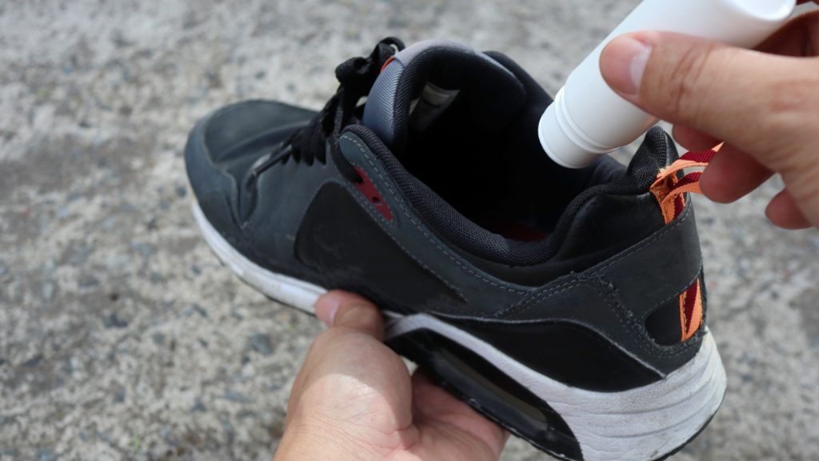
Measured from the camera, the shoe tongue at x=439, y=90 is 18 in away.
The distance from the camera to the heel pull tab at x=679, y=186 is 15 in.
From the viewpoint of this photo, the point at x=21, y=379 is 21 in away.
